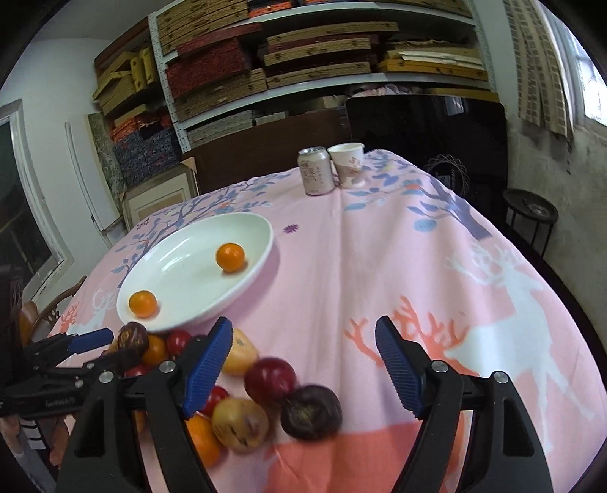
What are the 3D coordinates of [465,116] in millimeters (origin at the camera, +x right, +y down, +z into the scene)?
(839, -743, 833)

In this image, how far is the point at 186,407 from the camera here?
0.188 feet

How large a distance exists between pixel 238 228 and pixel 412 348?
0.339 m

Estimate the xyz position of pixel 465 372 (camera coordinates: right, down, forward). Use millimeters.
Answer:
(121, 85, 130)

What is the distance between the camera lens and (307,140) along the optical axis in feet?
3.545

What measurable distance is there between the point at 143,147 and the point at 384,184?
1.532 metres

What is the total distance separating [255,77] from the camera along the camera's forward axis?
89.2 cm

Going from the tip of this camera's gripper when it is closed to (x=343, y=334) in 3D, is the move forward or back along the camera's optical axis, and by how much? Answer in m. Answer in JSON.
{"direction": "forward", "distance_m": 0.060}

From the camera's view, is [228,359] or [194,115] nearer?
[228,359]

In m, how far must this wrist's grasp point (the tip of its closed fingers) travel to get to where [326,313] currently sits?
0.092

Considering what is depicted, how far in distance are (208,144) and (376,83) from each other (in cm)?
96.9

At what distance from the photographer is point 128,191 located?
118.3 centimetres

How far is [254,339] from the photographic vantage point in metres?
0.213

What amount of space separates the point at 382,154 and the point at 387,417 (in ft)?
2.083

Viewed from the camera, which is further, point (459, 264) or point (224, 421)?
point (459, 264)

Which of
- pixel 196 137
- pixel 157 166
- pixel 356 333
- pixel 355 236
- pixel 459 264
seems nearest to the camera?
pixel 356 333

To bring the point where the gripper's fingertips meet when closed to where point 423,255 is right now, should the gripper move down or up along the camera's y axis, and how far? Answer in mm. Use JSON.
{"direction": "up", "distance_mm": 41}

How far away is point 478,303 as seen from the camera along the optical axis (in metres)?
0.168

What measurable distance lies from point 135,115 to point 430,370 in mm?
1846

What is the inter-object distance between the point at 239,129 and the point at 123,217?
101.8 centimetres

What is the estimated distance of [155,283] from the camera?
318 millimetres

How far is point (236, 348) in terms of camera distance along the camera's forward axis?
17.2 centimetres

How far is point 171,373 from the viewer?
0.218 ft

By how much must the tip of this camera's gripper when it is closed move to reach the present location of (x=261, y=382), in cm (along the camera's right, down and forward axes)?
(-3.1, 4.7, 1.3)

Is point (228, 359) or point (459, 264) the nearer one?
point (228, 359)

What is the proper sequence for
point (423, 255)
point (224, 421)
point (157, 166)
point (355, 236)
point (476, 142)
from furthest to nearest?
point (157, 166) → point (476, 142) → point (355, 236) → point (423, 255) → point (224, 421)

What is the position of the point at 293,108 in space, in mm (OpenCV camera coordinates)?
(-62, -835, 1104)
